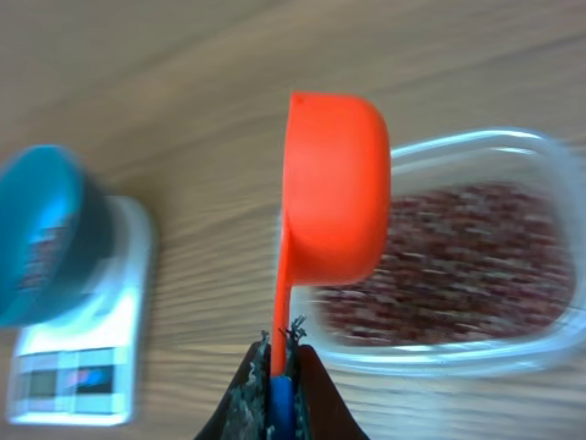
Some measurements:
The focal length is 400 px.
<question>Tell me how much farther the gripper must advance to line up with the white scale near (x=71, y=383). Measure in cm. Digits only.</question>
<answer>19.1</answer>
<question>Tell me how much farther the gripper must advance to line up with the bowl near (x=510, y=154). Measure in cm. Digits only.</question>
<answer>13.3</answer>
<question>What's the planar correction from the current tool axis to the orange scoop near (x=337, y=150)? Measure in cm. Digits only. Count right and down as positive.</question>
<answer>(1.1, -4.5)</answer>
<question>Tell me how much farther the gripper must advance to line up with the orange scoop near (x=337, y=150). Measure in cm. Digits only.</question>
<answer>2.4</answer>
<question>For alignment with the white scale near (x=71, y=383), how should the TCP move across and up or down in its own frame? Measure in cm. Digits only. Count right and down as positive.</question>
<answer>(-20.3, 21.5)</answer>
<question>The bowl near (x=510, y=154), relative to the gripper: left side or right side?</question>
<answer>right</answer>
